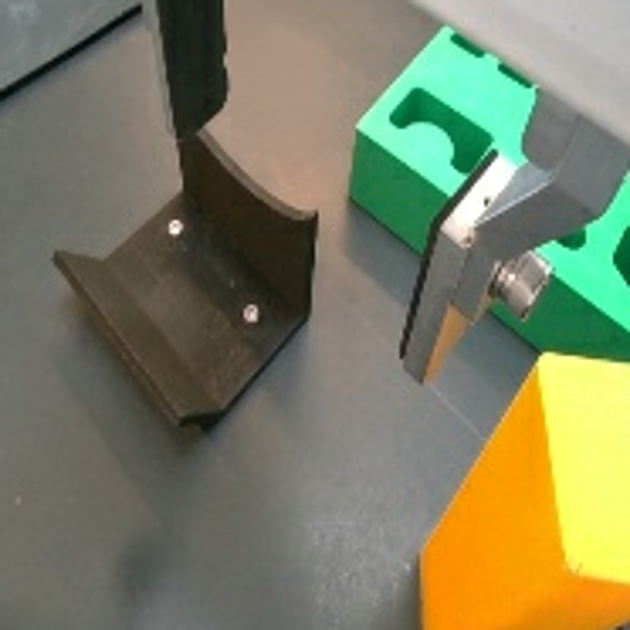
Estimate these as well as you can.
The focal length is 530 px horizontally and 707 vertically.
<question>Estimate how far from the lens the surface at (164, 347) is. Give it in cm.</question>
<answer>Maybe 31.3 cm.</answer>
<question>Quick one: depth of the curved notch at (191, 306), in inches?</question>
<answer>Somewhere near 13.2 in.</answer>
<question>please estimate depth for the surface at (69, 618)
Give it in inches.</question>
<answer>About 10.1 in from the camera.</answer>
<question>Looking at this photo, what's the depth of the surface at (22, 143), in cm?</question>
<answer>It's 39.8 cm away.</answer>
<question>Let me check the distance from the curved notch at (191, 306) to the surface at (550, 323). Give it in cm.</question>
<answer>They're about 22.1 cm apart.</answer>
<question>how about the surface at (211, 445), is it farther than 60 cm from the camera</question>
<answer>no</answer>
